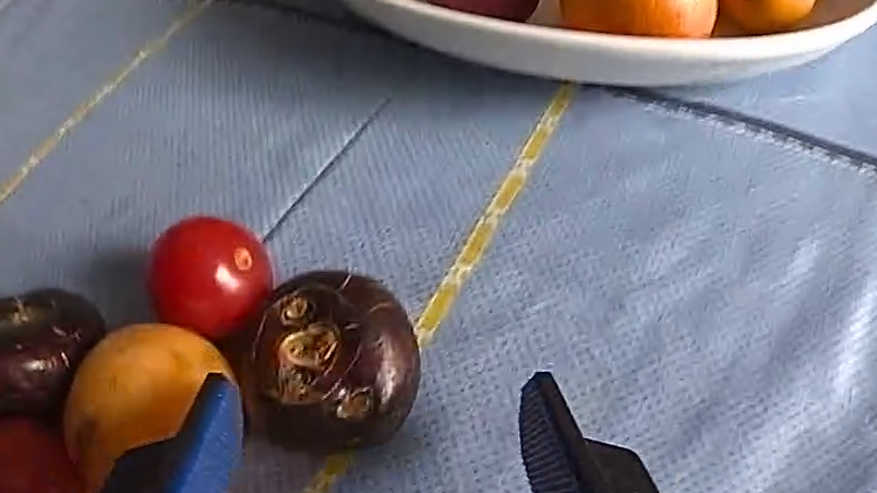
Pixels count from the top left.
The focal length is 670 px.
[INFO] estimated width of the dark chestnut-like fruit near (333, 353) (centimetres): 4
